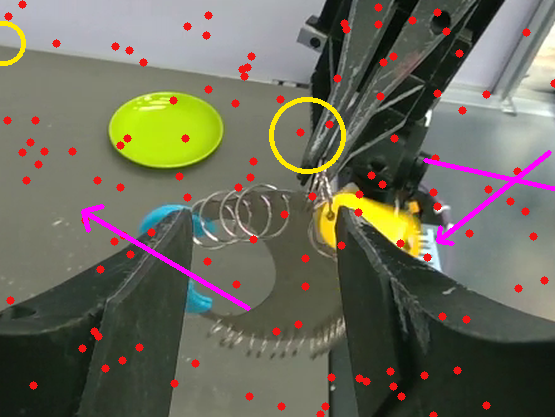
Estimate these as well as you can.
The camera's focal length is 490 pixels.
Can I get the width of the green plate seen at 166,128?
roughly 154 millimeters

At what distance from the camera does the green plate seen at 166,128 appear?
roughly 677 millimeters

